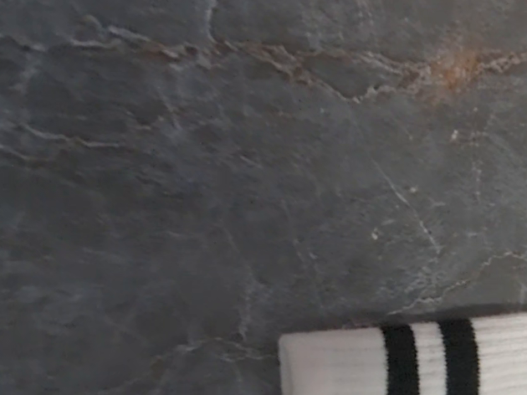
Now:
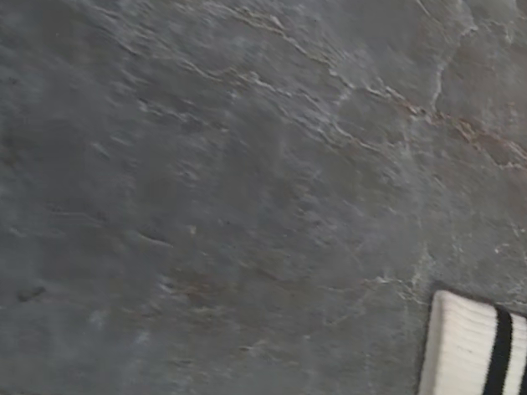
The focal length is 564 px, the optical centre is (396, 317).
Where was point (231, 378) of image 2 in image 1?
out of view
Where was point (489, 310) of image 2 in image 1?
[371, 338]
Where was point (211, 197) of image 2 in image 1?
out of view
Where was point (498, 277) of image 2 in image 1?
[384, 275]
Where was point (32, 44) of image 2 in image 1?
out of view
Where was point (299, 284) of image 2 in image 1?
out of view
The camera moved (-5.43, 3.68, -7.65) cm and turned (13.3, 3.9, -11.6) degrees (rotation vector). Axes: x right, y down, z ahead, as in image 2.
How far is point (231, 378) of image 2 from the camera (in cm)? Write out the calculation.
Same point in image 1: out of view, so can't triangulate
Depth ≈ 17.1 cm
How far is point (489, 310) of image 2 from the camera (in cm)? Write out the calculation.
Same point in image 1: (371, 338)
Lens distortion: small
Without the rotation = (371, 338) rotated by (-13.3, -3.9, 11.6) degrees = (313, 463)
Parallax in x = 313 − 489 = -176 px
Pixels from centre = 313 − 396 = -83 px
Depth = (focal length × move right − pixels from centre × move ahead) ÷ parallax = (564 × (-5.43) − (-83) × (-7.65)) ÷ (-176) = (-3062.52 − 634.95) ÷ (-176) = -3697.47 ÷ (-176) = 21.0 cm
